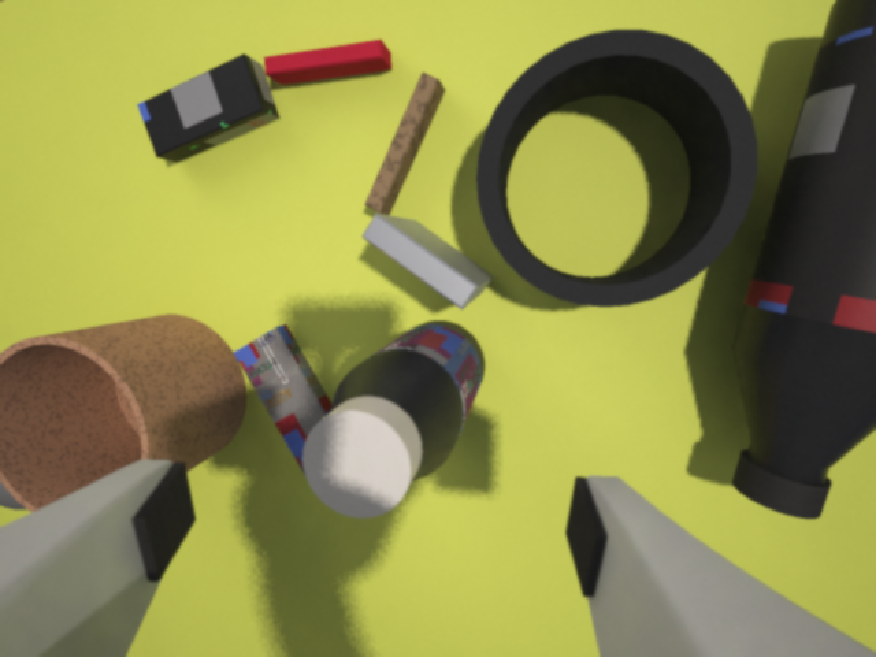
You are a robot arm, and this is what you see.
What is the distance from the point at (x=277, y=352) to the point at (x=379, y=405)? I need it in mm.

129mm.

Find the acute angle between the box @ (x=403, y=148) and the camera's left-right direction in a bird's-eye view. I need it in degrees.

64°.

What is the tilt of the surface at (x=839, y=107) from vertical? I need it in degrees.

30°.

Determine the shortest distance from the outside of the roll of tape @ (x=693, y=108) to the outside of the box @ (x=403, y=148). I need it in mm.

32mm.

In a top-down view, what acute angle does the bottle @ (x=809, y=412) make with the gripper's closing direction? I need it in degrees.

82°.

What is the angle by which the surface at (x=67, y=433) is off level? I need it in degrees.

90°.

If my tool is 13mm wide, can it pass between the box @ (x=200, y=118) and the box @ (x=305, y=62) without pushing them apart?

No.

